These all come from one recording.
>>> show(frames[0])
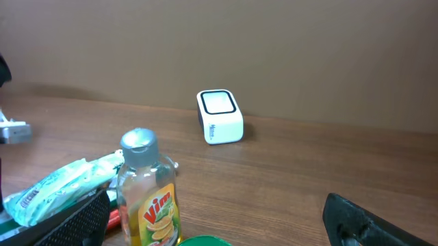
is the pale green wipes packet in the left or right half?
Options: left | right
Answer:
left
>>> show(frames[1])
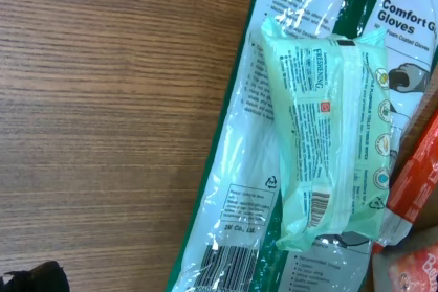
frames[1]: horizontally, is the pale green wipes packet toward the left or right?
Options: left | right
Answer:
right
